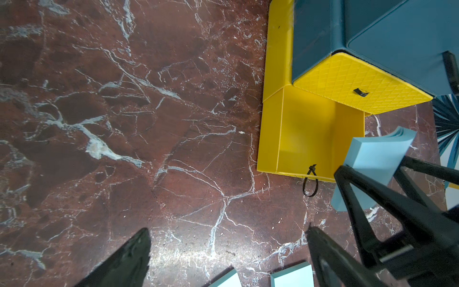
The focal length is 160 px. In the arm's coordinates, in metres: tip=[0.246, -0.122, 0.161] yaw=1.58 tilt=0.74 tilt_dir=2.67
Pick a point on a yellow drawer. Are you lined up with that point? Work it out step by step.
Yellow drawer: pixel (341, 74)
Where the gripper would land if lowered straight down: (188, 198)
Offset right in the image ~ 0.153 m
Offset up in the image ~ 0.143 m
Image right, in the arm's axes = (cos(yaw), sin(yaw)) = (cos(1.58), sin(1.58)) = (-0.009, 1.000)
Image up, in the arm's axes = (-sin(yaw), cos(yaw)) = (-1.000, -0.009)
Move = offset right * image right + offset up * image up = 0.153 * (-0.009, 1.000) + 0.143 * (-1.000, -0.009) = (-0.144, 0.152) m
Target = tip + move = (0.246, -0.122) + (-0.144, 0.152) = (0.102, 0.030) m
Distance to move = sqrt((-0.144)**2 + 0.152**2) = 0.209 m
Lined up (within 0.02 m)? 0.209 >= 0.02, so no
